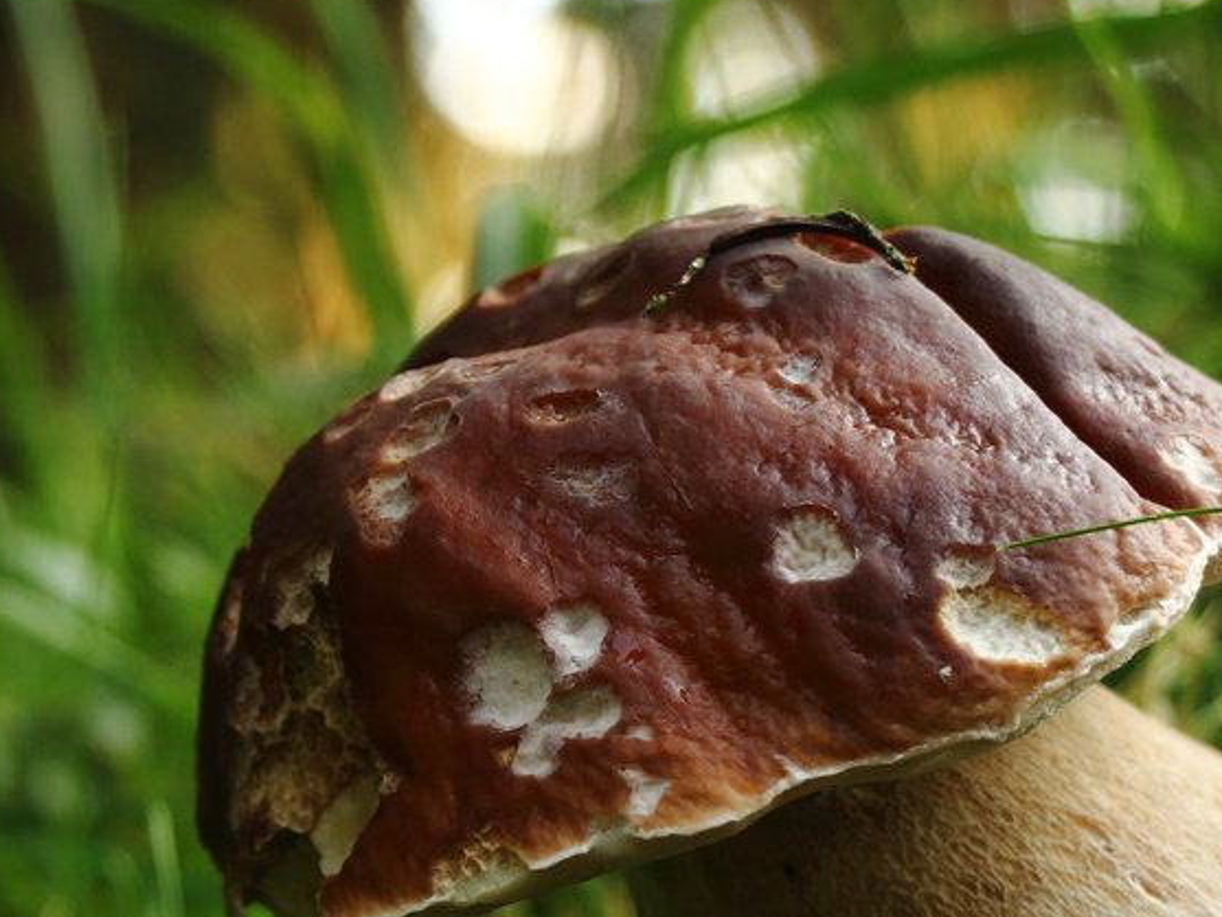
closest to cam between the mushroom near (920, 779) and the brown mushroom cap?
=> The brown mushroom cap
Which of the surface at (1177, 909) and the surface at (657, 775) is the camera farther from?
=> The surface at (1177, 909)
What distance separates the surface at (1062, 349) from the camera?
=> Roughly 19.8 centimetres
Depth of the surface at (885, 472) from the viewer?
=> Roughly 18.5 centimetres
